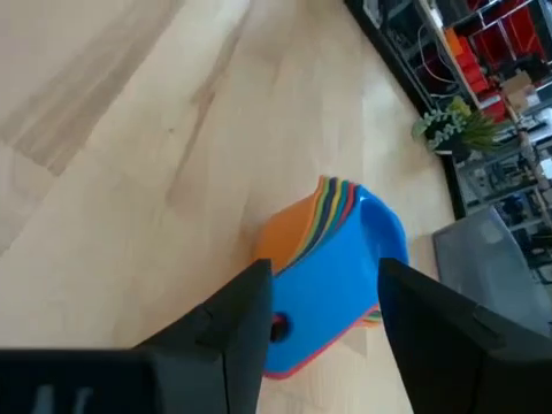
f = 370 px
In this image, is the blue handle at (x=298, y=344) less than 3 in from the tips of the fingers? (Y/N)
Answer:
Y
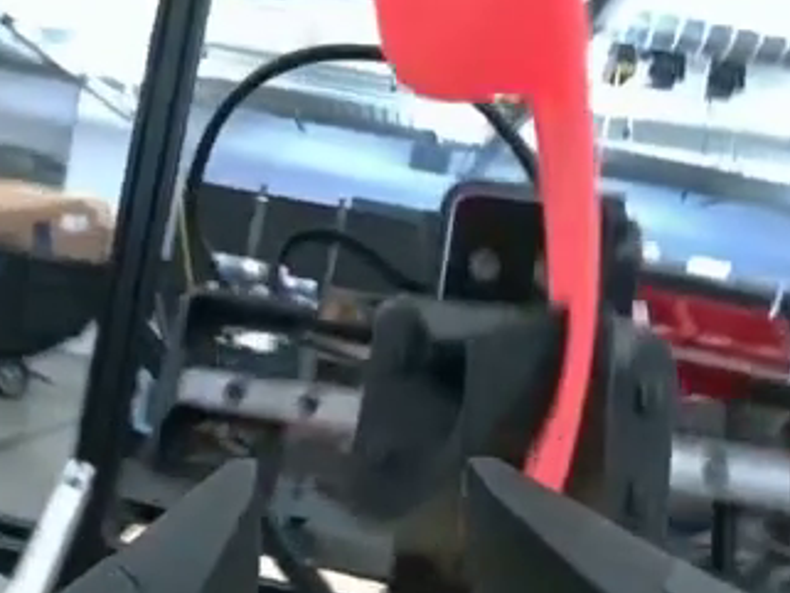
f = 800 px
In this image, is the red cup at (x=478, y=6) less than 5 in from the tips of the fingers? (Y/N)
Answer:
Y
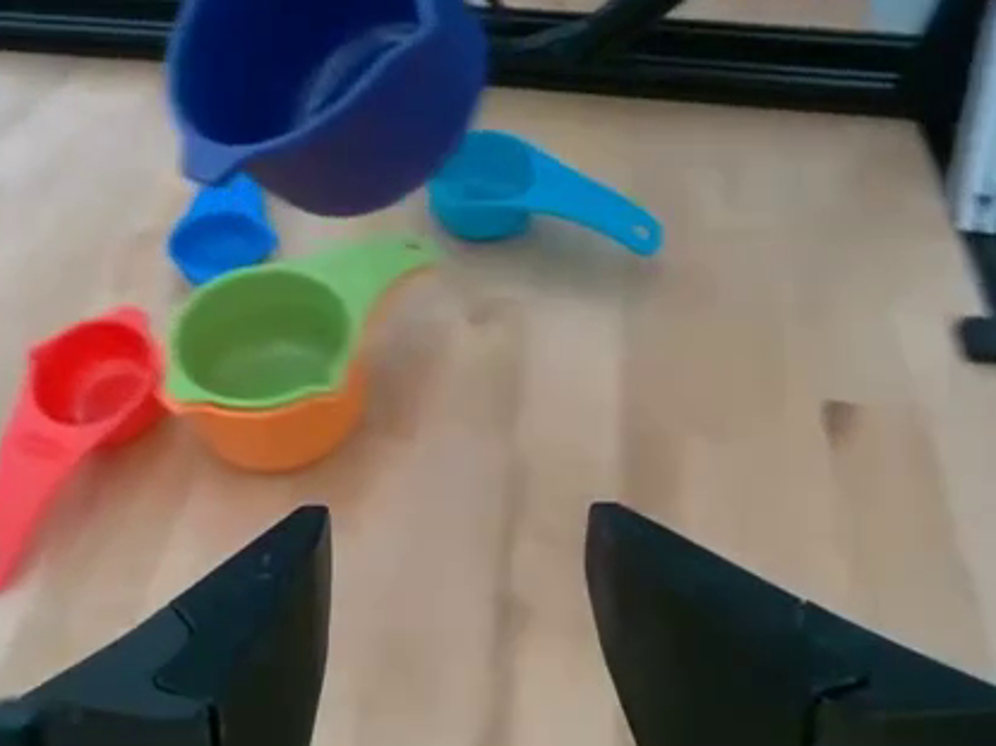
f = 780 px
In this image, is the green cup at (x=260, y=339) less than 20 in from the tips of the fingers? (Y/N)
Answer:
Y
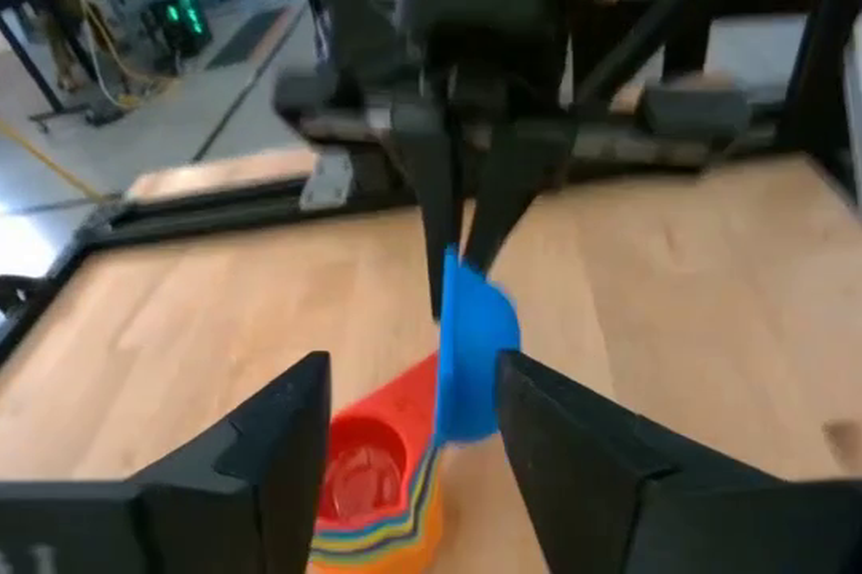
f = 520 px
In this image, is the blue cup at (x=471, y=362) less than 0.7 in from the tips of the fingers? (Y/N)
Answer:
N
